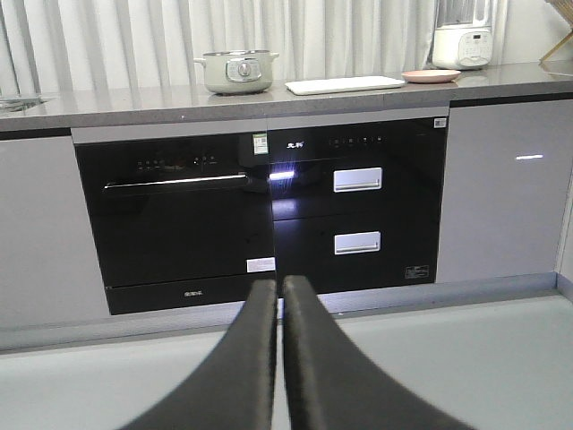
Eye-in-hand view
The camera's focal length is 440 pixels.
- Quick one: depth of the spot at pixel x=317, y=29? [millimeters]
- About 1871 mm.
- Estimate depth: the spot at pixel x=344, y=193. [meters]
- Approximately 1.487 m.
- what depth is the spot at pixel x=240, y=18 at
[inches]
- Around 73.5 in.
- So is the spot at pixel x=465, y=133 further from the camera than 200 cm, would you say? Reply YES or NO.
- NO
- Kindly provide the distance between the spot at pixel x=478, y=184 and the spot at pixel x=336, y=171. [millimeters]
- Looks like 497 mm.
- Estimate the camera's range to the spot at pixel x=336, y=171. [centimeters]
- It's roughly 145.5 cm from the lens.
